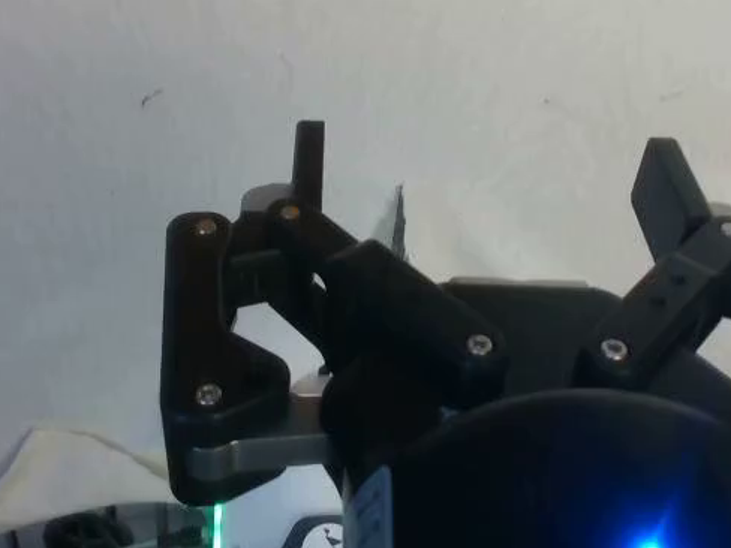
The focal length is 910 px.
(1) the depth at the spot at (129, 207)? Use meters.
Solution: 0.552 meters
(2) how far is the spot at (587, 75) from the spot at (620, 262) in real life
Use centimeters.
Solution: 14.5 centimeters
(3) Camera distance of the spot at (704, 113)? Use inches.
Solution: 21.3 inches
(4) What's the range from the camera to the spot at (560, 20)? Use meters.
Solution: 0.497 meters
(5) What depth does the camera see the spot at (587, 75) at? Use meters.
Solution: 0.519 meters
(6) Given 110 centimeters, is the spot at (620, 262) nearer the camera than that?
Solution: yes
